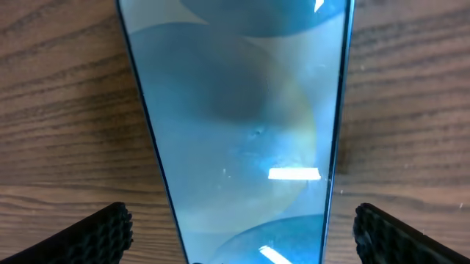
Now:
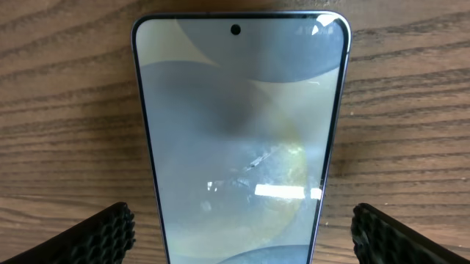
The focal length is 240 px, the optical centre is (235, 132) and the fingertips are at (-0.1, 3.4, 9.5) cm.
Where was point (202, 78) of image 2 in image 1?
[196, 40]
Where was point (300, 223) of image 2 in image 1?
[313, 194]
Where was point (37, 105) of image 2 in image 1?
[33, 89]
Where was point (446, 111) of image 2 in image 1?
out of view
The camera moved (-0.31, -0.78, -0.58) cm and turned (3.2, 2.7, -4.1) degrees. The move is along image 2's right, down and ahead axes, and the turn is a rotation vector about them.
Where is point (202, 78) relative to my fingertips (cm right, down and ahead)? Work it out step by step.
In image 1: (196, 40)
Lens distortion: small
Corrected for the turn = (196, 40) rotated by (-3.2, -2.7, 4.1) degrees = (191, 51)
Shift in y = 51 − 78 = -27 px
Pixels from centre = 51 − 132 = -81 px
Depth = (focal length × move down − pixels from centre × move ahead) / shift = (240 × (-0.78) − (-81) × (-0.58)) / (-27) = (-187.2 − 46.98) / (-27) = -234.18 / (-27) = 8.7 cm
Right of the camera = (x − centre x) × depth / focal length = (202 − 235) × 8.7 / 240 = -1.2 cm
Down from the camera = (y − centre y) × depth / focal length = (78 − 132) × 8.7 / 240 = -2.0 cm
From the fingertips = (right, down, depth) − fingertips = (-1.2, -2.0, 8.7) − (-0.1, 3.4, 9.5) = (-1.1, -5.4, -0.8) cm
Between the fingers? no
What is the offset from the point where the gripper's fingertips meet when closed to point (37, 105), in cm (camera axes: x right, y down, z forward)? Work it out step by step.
In image 1: (33, 89)
Lens distortion: small
Corrected for the turn = (33, 89) rotated by (-3.2, -2.7, 4.1) degrees = (18, 86)
Shift in x = 18 − 37 = -19 px
Pixels from centre = 18 − 235 = -217 px
Depth = (focal length × move right − pixels from centre × move ahead) / shift = (240 × (-0.31) − (-217) × (-0.58)) / (-19) = (-74.4 − 125.86) / (-19) = -200.26 / (-19) = 10.5 cm
Right of the camera = (x − centre x) × depth / focal length = (37 − 235) × 10.5 / 240 = -8.7 cm
Down from the camera = (y − centre y) × depth / focal length = (105 − 132) × 10.5 / 240 = -1.2 cm
From the fingertips = (right, down, depth) − fingertips = (-8.7, -1.2, 10.5) − (-0.1, 3.4, 9.5) = (-8.6, -4.6, 1.0) cm
Between the fingers? no
